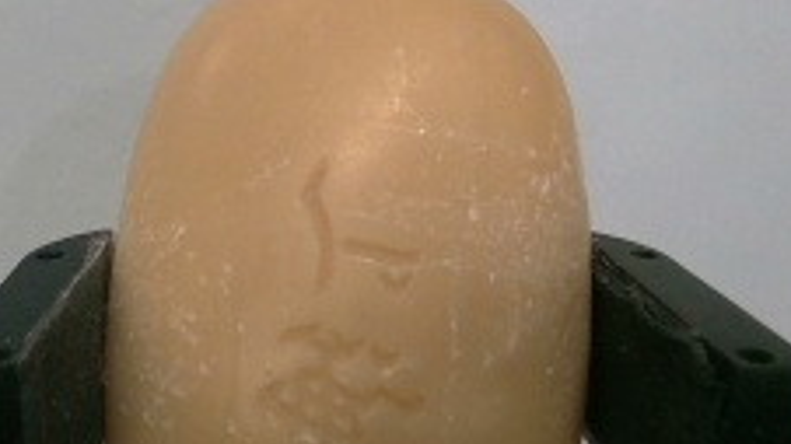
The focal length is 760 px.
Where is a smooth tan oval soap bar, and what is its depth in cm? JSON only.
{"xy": [348, 284], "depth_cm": 8.0}
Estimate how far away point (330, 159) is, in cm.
8.3
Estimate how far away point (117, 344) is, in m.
0.092
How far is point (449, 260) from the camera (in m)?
0.081
